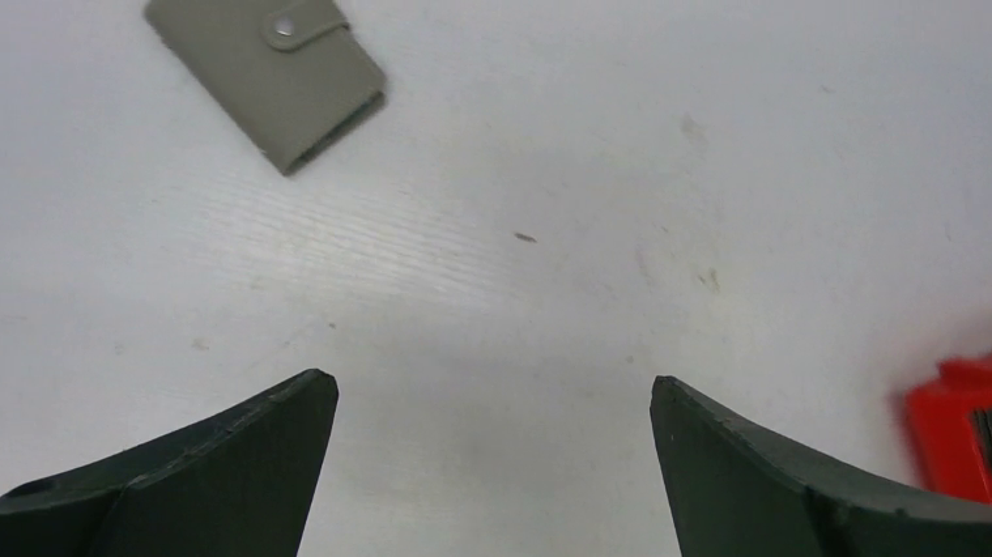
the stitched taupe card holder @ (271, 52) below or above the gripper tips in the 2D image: above
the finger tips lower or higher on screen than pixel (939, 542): higher
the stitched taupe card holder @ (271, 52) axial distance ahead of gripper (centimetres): 21.2
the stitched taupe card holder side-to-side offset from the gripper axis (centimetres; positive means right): -12.3
